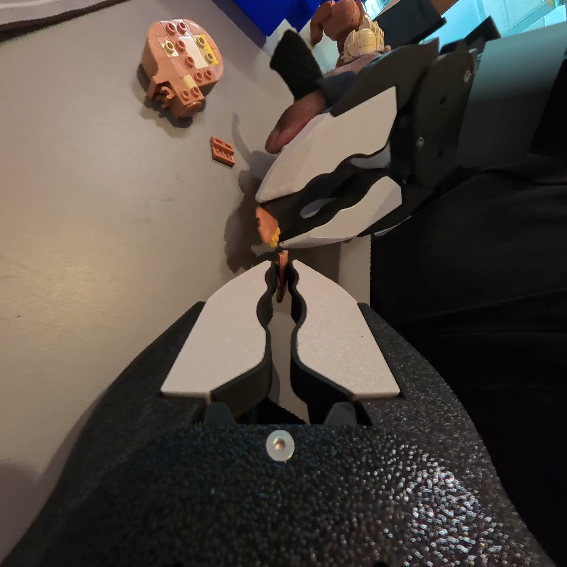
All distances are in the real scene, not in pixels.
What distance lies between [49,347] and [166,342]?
4.8cm

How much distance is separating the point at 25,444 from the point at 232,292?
82 mm

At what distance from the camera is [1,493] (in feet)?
0.23

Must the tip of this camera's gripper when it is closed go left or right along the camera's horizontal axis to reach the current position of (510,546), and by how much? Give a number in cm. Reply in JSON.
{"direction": "right", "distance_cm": 3.9}

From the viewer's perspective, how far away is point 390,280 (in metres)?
0.28

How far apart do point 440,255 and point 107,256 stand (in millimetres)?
288

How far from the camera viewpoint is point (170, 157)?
0.463 feet

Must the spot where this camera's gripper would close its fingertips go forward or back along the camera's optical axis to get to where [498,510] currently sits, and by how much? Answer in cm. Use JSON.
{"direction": "back", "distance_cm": 9.9}

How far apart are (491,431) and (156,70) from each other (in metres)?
0.33

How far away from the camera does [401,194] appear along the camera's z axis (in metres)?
0.16

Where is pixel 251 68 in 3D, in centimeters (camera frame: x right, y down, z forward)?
(-3.1, -20.5, 22.7)

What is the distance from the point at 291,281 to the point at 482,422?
7.95 inches

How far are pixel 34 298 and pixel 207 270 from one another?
0.235 feet

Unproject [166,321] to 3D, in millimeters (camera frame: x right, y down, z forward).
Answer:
(-57, 19, 116)

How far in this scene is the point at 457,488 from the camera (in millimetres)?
43

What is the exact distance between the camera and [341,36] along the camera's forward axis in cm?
33.9

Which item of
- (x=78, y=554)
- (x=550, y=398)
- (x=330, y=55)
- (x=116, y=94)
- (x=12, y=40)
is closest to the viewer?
(x=78, y=554)

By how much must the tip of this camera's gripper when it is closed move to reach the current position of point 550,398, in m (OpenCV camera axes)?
(0.188, 0.092, 0.024)

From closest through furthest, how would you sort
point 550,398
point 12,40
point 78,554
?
1. point 78,554
2. point 12,40
3. point 550,398

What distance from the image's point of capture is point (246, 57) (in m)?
0.23

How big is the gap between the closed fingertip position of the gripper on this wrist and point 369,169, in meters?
0.10

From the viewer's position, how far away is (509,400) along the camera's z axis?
7.12 inches

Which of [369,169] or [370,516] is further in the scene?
[369,169]

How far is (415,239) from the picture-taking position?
0.927 ft

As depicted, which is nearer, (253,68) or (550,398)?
(550,398)

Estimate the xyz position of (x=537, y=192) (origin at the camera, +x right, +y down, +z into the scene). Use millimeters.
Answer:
(240, -86, 224)

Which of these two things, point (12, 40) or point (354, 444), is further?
point (12, 40)
